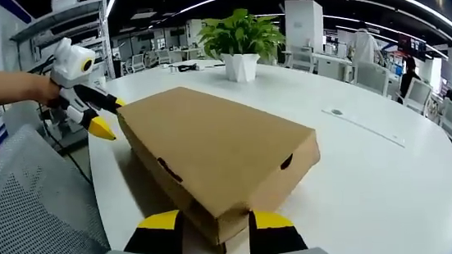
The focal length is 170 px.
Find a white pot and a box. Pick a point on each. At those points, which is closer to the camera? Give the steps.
White pot: at (240, 65), depth ≈ 69.6 cm
Box: at (214, 139), depth ≈ 17.0 cm
Depths: 17.0 < 69.6
Closer to the camera: box
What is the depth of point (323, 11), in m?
4.022
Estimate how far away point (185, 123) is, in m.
0.204
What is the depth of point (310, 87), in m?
0.660
